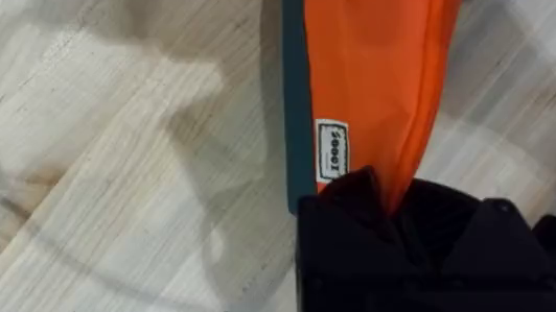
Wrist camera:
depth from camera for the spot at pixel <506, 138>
The range from the camera to the spot at pixel <506, 138> is 29.8 centimetres.
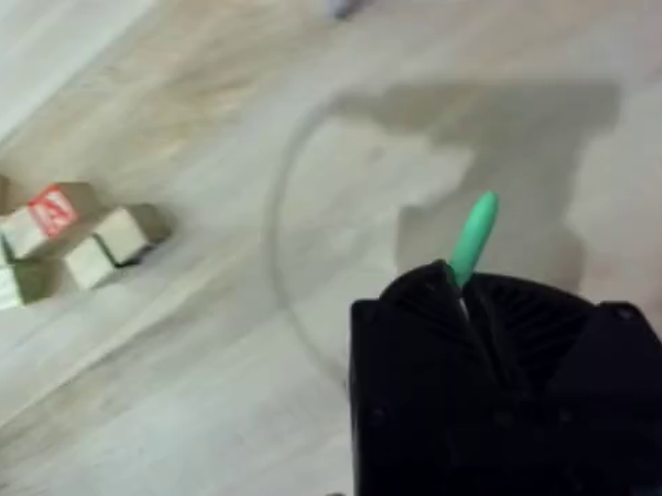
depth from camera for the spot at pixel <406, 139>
The range from the camera to the spot at pixel <406, 139> is 32.4 centimetres.
